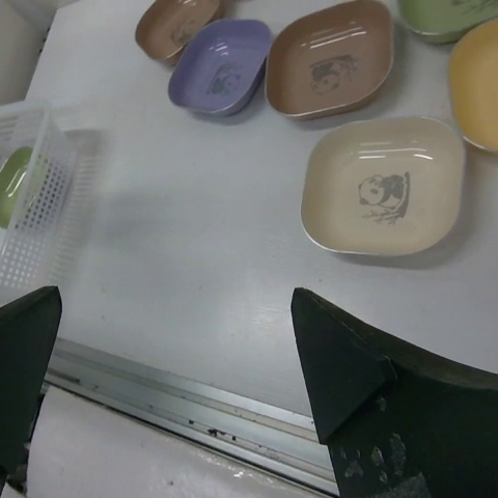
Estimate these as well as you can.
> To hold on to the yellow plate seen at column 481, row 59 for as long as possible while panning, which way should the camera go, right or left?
right
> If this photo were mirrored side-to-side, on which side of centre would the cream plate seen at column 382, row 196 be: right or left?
left
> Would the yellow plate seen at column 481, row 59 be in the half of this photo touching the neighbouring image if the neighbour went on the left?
no
